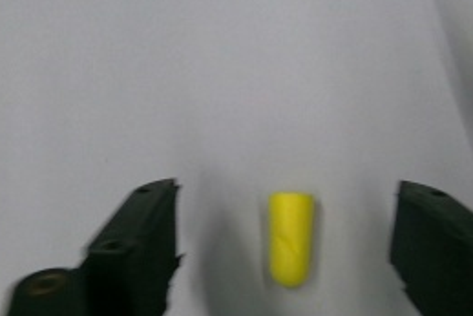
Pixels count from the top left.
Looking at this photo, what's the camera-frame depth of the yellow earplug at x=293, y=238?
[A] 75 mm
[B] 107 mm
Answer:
B
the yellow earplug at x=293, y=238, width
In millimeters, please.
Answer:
12 mm.
